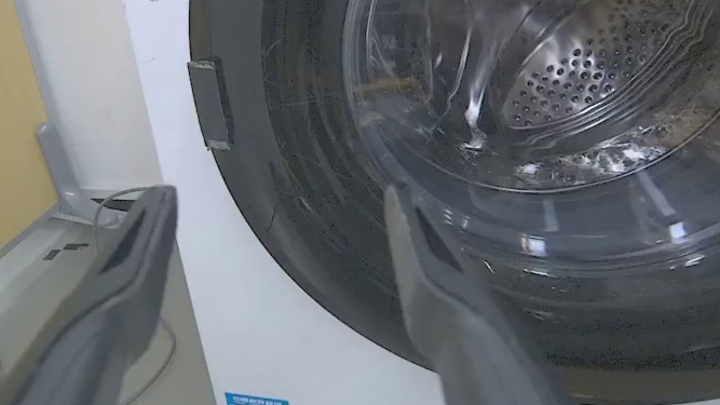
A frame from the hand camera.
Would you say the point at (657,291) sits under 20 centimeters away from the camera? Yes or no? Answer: no
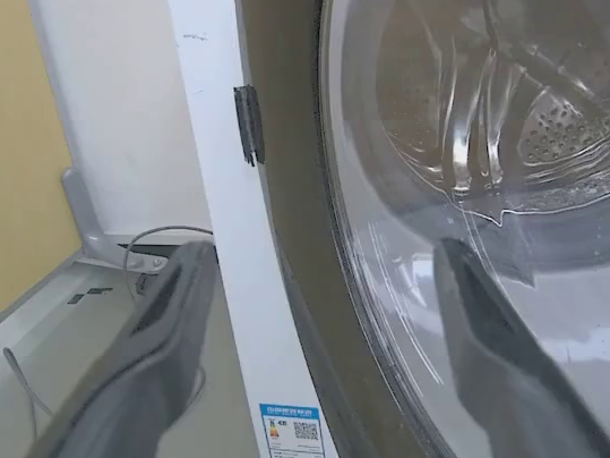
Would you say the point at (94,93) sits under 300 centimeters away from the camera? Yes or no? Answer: yes
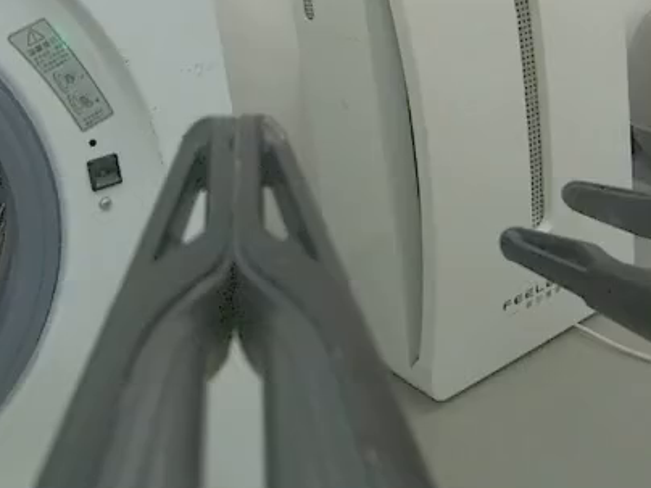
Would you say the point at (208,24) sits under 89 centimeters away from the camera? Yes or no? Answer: yes
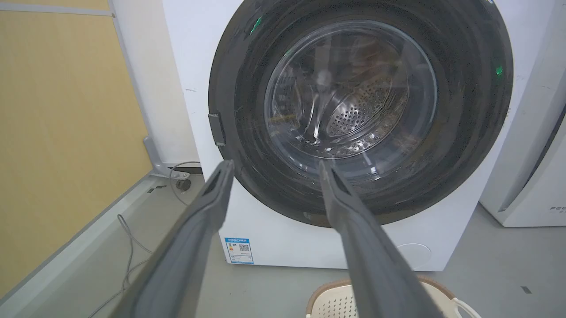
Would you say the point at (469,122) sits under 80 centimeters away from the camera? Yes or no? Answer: yes
